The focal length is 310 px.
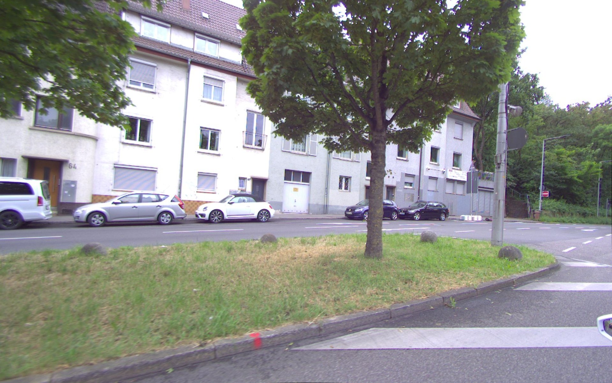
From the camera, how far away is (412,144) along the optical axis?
312 inches

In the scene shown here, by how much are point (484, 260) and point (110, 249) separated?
8.21 metres

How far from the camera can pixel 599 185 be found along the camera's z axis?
4858cm

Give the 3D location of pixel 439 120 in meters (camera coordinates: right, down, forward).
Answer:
(3.11, -1.67, 7.47)

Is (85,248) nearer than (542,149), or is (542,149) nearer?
(85,248)

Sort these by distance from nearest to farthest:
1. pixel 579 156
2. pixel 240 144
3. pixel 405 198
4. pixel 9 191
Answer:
1. pixel 9 191
2. pixel 240 144
3. pixel 405 198
4. pixel 579 156

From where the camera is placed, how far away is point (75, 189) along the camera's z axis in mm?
15670

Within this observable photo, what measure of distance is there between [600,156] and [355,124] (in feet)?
188

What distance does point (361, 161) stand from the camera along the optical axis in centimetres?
2578

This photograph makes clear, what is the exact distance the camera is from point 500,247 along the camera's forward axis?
7.42 metres

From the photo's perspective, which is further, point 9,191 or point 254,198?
point 254,198

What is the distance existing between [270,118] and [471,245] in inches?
247

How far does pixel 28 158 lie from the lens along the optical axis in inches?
581

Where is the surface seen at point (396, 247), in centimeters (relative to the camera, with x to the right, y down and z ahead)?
(219, 129, 783)

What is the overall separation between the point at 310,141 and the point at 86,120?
537 inches

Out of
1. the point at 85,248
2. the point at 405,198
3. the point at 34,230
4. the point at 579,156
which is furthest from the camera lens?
the point at 579,156

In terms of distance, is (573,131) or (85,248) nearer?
(85,248)

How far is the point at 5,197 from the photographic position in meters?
11.8

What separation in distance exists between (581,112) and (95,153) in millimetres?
69036

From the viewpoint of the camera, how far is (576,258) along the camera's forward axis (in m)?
8.13

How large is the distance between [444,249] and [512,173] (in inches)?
1747

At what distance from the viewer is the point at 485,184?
34.4 metres

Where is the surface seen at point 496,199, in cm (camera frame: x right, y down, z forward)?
(542, 14, 902)
